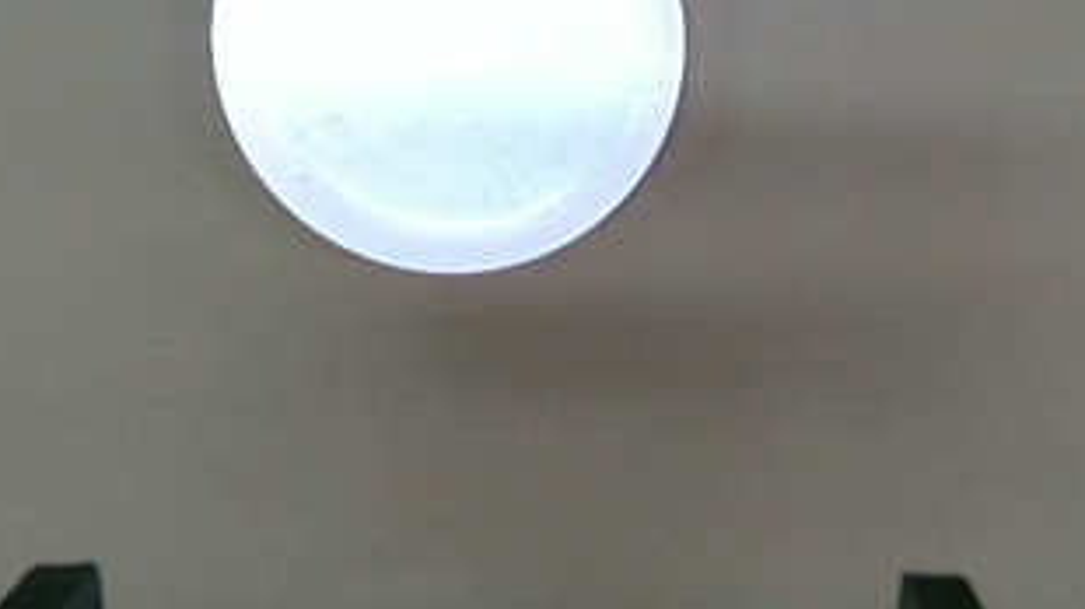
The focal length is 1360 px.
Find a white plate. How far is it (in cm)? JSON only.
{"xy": [449, 36], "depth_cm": 54.4}
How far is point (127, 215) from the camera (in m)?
0.56
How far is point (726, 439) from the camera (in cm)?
57.9
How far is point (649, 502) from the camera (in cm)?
58.4
